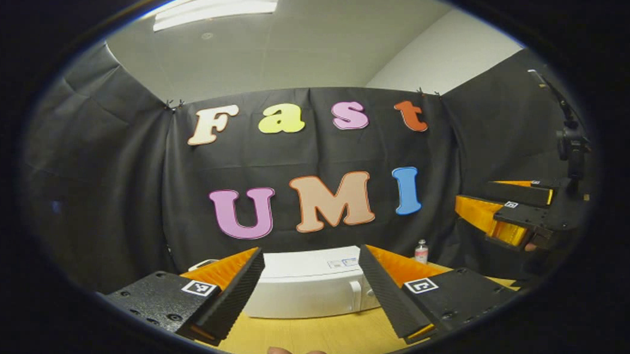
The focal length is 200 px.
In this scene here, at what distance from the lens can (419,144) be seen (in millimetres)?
736

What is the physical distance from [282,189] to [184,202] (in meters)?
0.41

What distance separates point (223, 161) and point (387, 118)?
2.226 feet

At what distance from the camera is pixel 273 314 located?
324mm

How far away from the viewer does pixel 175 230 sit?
0.61 meters

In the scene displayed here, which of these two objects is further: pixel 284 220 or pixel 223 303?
pixel 284 220

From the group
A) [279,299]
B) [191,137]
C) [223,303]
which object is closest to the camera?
[223,303]

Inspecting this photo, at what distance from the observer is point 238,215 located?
644 mm

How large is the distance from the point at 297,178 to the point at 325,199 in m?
0.13

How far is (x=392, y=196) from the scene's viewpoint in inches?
28.04

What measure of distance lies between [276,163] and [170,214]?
1.694 feet

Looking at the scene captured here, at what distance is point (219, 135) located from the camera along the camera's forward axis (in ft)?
2.14

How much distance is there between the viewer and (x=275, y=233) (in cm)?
65.8

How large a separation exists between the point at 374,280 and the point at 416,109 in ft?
2.88

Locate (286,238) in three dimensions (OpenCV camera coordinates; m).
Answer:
(-0.104, 0.255, 0.662)

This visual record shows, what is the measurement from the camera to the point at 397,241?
708 mm

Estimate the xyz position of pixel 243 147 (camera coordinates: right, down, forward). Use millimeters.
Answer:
(-264, -125, 659)

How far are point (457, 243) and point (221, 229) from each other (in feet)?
3.22

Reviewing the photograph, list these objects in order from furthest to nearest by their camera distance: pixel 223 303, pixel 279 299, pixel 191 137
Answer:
pixel 191 137
pixel 279 299
pixel 223 303

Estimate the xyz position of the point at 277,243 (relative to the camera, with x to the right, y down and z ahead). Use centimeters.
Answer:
(-13.8, 27.9, 65.8)

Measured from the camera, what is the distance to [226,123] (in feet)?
2.18

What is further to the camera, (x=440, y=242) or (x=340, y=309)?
(x=440, y=242)
